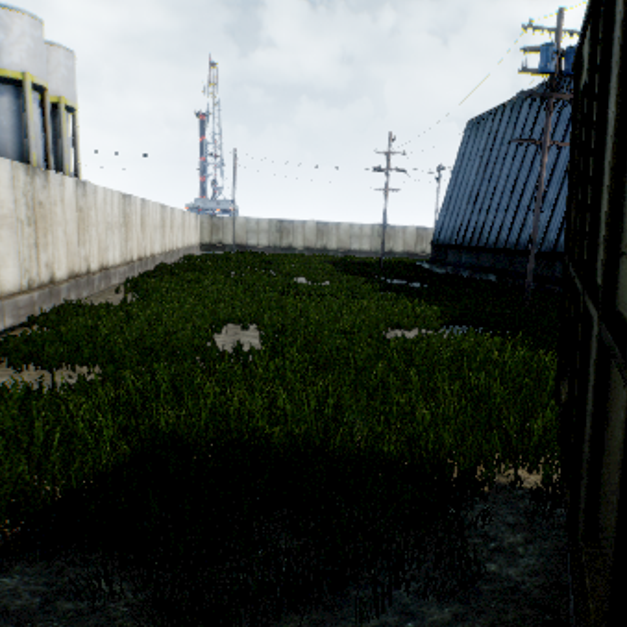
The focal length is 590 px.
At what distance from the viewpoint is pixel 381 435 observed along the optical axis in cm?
655

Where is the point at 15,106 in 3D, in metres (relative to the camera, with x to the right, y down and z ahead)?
(-15.34, -10.49, 32.83)

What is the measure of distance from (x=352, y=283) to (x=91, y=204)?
11.9 metres

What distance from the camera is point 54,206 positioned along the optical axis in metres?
16.9

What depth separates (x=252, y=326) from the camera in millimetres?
16229

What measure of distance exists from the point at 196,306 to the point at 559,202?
20706 millimetres

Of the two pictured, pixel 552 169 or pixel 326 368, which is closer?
pixel 326 368

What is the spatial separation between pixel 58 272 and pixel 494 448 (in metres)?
14.2

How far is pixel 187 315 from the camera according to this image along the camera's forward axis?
51.4 feet

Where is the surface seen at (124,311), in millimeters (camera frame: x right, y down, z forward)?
(-4780, 39, 15438)

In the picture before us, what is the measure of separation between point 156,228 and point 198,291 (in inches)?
591

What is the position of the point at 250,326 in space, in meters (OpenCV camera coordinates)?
(-1.68, 0.43, 16.22)

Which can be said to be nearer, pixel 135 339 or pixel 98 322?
pixel 135 339

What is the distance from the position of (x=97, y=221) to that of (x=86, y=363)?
39.5 ft

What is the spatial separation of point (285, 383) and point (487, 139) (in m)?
38.0

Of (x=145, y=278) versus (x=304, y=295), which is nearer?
(x=304, y=295)

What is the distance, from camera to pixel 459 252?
41.7m

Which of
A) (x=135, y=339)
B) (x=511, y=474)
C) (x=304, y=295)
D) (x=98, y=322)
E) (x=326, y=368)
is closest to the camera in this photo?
(x=511, y=474)

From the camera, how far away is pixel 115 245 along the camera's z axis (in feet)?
79.8

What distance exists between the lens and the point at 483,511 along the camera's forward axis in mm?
5049

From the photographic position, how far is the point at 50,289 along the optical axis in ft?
53.7

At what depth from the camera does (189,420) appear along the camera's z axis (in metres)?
7.18

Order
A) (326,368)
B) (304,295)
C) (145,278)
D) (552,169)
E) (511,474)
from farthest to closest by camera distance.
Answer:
(552,169) > (145,278) > (304,295) > (326,368) > (511,474)
